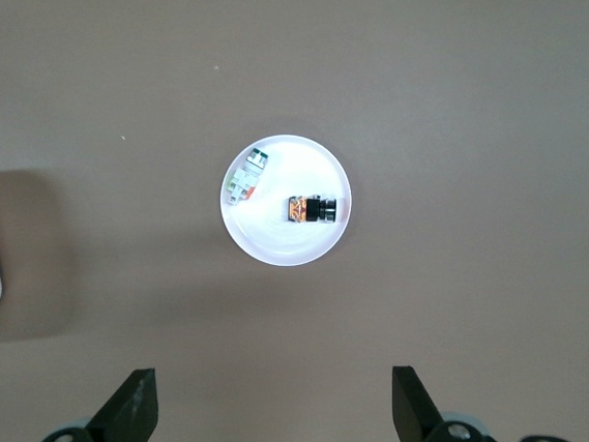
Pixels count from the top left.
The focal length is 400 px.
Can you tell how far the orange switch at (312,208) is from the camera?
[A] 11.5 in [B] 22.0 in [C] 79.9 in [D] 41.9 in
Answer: [B] 22.0 in
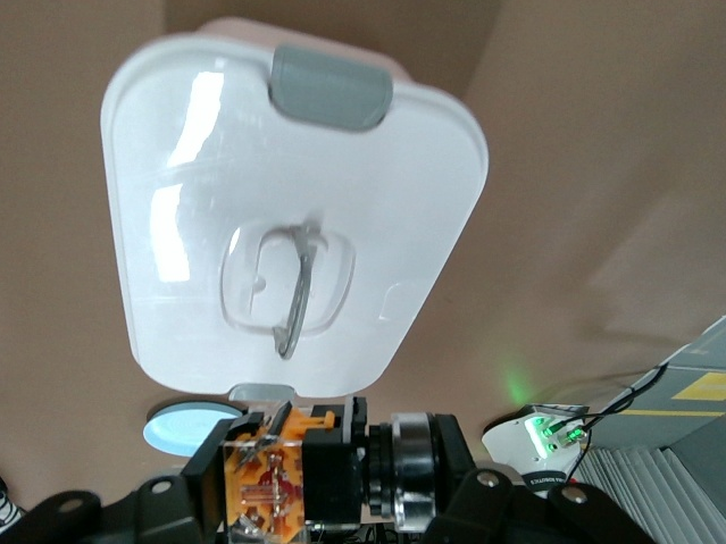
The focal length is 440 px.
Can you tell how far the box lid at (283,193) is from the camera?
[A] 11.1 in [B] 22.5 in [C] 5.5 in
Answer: [A] 11.1 in
